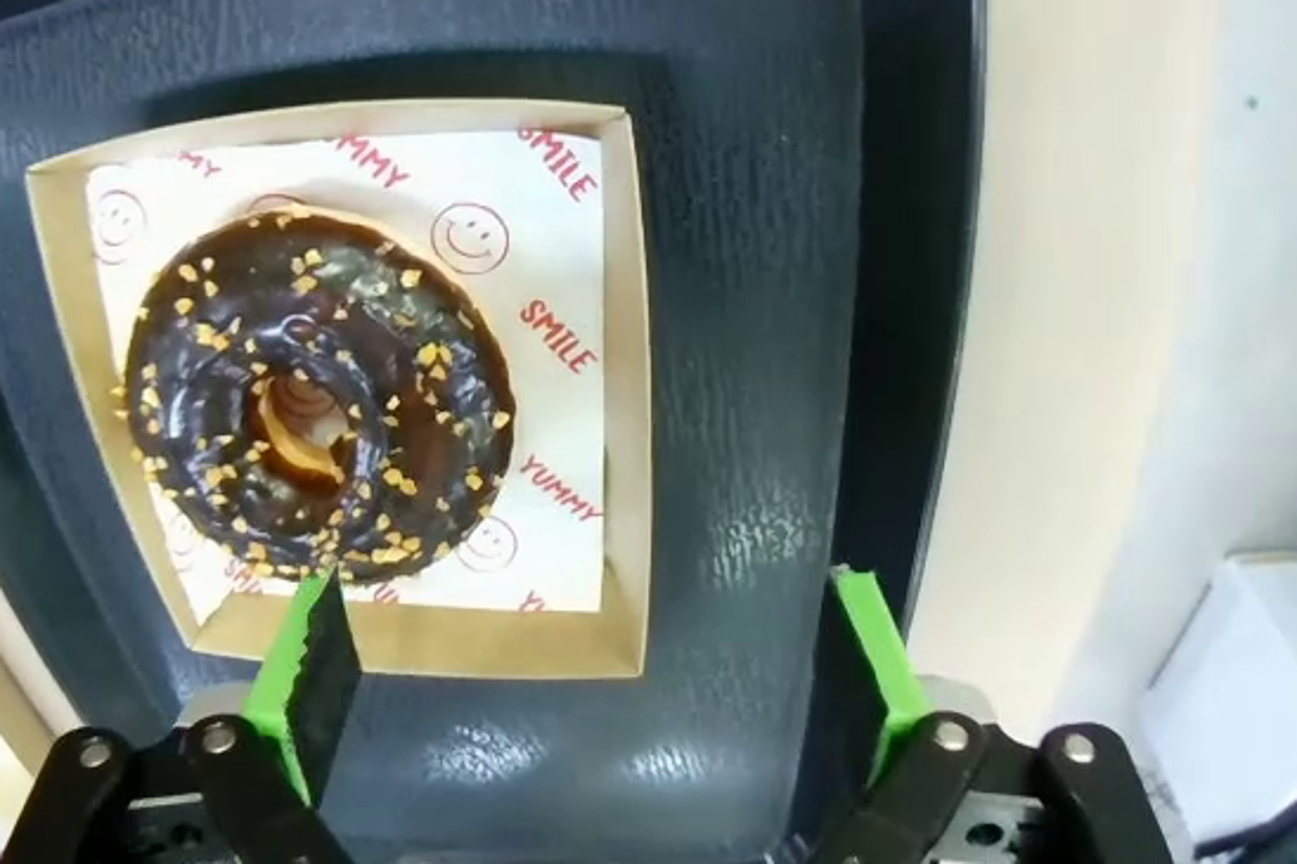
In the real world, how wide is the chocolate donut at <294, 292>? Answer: 8.8 cm.
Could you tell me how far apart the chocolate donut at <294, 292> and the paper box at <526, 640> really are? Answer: 11.3 cm.
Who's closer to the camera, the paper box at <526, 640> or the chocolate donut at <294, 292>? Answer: The chocolate donut.
